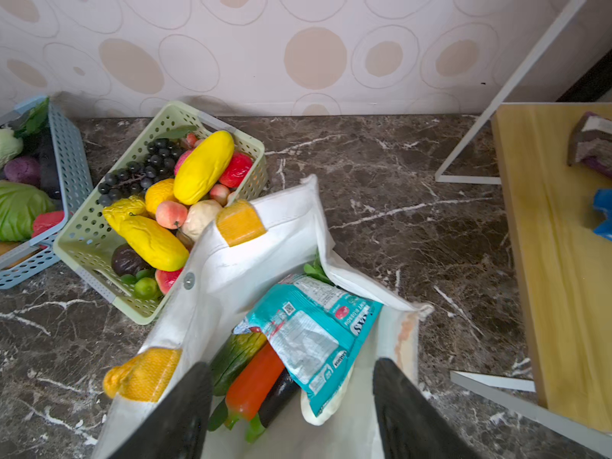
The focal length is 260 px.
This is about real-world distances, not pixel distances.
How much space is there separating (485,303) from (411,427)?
399mm

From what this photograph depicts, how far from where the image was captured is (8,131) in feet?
1.438

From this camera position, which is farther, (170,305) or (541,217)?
(541,217)

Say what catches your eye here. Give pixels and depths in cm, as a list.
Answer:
- open grocery bag (240, 274): 27.3 cm

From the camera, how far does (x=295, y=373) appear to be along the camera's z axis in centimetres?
25.8

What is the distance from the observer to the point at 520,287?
0.245 metres

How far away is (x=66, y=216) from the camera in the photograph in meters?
0.376

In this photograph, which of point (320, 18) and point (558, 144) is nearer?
point (558, 144)

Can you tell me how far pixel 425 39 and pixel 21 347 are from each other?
0.786 m

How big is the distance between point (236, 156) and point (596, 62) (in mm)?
557

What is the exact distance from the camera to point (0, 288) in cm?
41.9

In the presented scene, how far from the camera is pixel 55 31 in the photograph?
39.7 centimetres

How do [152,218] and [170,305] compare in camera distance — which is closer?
[170,305]

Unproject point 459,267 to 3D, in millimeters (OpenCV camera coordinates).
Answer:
(232, 55, 405)

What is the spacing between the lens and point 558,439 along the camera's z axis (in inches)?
13.22

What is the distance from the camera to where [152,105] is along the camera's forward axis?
53.0cm

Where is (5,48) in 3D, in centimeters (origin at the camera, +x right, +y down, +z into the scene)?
(-53.5, -30.3, 42.6)

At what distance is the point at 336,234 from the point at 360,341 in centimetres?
18.1
